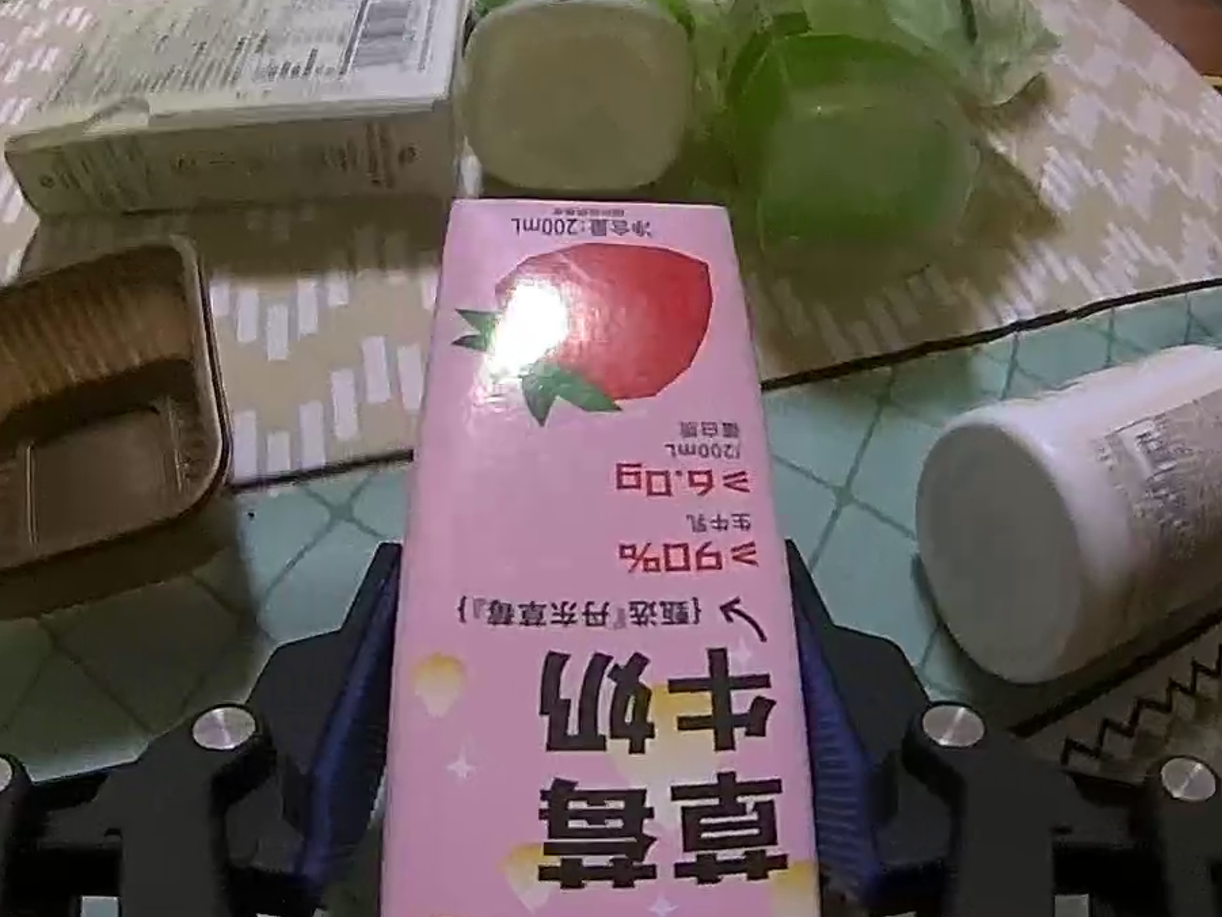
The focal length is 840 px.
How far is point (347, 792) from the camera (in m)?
0.076
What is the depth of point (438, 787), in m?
0.082
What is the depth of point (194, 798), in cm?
6.5
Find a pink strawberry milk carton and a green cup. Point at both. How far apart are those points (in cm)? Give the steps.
Pink strawberry milk carton: pixel (597, 559), depth ≈ 10.0 cm
Green cup: pixel (855, 152), depth ≈ 17.2 cm
Difference in the image plane ≈ 9.2 cm
Depth difference = 17.2 − 10.0 = 7.2 cm
Straight-line distance = √(difference in the image plane² + depth difference²) = √(9.2² + 7.2²) = 11.7 cm
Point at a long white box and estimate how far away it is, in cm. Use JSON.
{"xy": [244, 98], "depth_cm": 17.9}
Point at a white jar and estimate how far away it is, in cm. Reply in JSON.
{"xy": [1112, 505], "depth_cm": 10.4}
